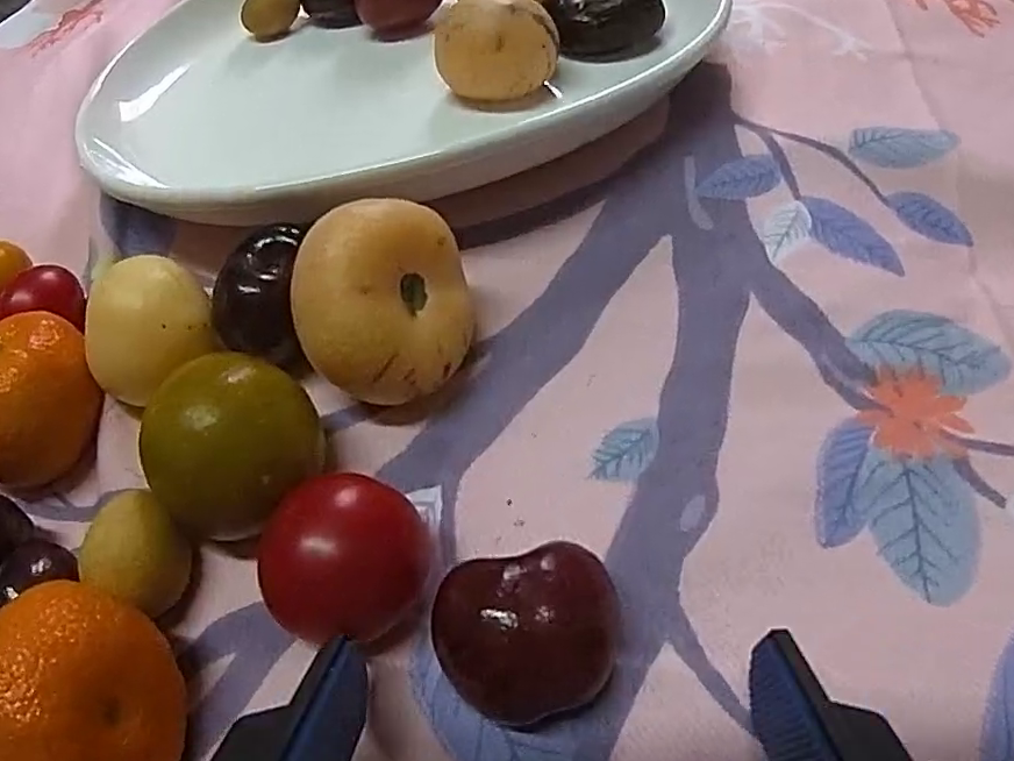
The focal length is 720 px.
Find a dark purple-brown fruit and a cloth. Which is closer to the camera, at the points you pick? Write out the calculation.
Dark purple-brown fruit: at (523, 634), depth: about 11.4 cm
Cloth: at (923, 345), depth: about 16.0 cm
Compare the depths: 11.4 < 16.0
Answer: dark purple-brown fruit
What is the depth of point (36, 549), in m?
0.13
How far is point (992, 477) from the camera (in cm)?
13.8
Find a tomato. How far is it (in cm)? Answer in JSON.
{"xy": [342, 555], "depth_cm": 11.9}
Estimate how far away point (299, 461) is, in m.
0.13
